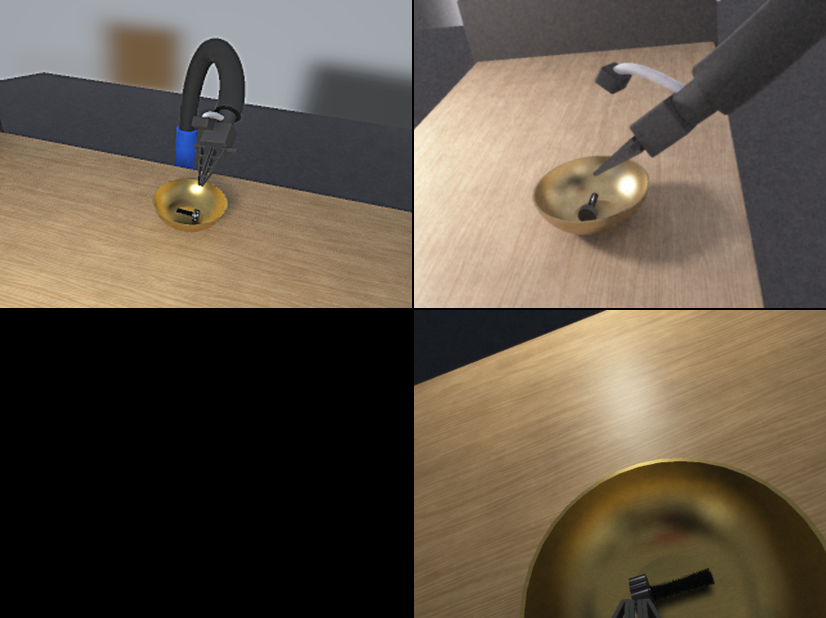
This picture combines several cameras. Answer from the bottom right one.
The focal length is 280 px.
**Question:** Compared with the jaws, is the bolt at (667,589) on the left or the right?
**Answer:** Easy: right.

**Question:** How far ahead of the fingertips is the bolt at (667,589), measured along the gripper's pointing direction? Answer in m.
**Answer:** 0.057 m more.

